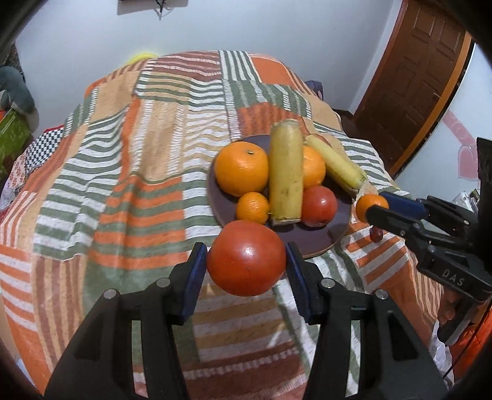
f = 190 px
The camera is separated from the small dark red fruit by 0.219m.
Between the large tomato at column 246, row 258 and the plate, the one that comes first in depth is the large tomato.
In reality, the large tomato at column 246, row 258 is 0.043m wide.
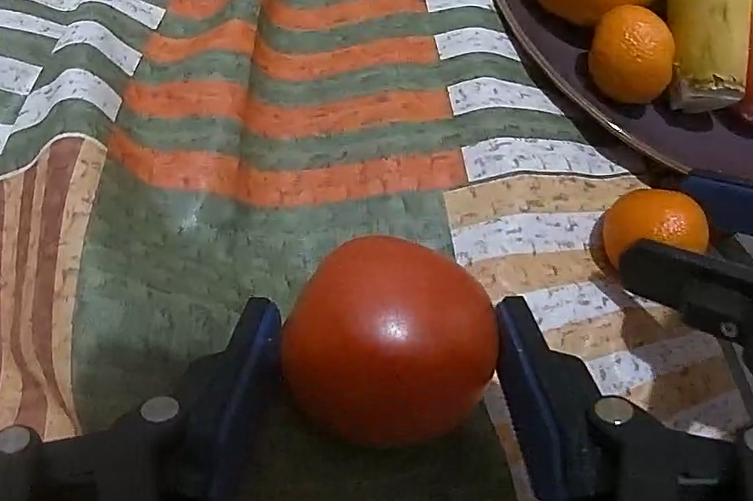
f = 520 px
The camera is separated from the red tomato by 0.095m.
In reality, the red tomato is 0.044m wide.
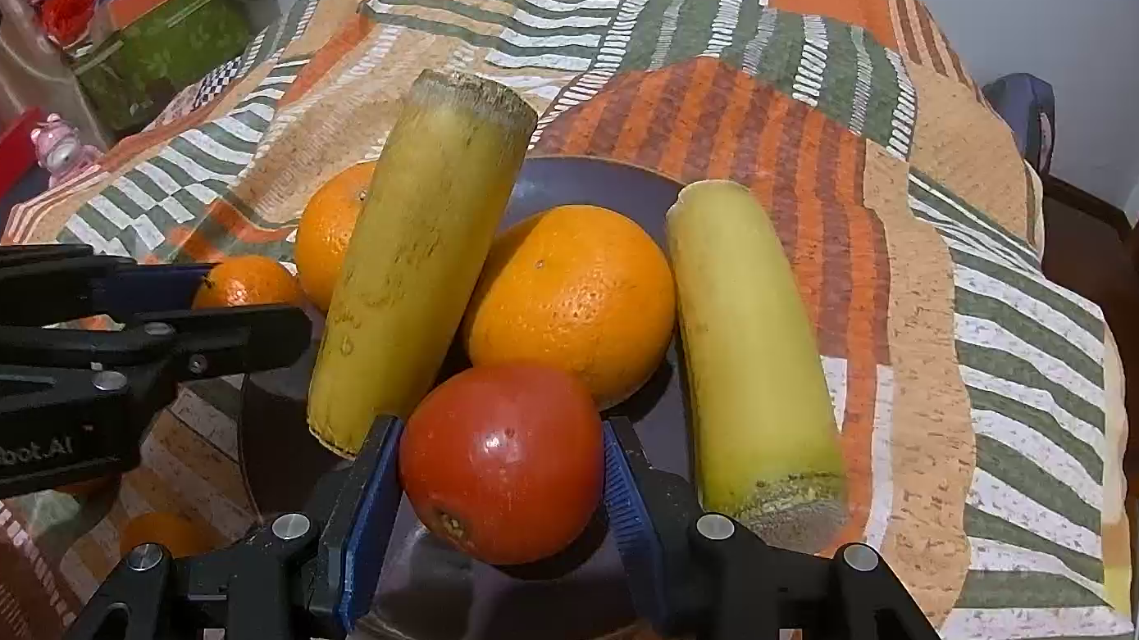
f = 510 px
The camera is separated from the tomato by 0.092m.
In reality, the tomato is 0.043m wide.
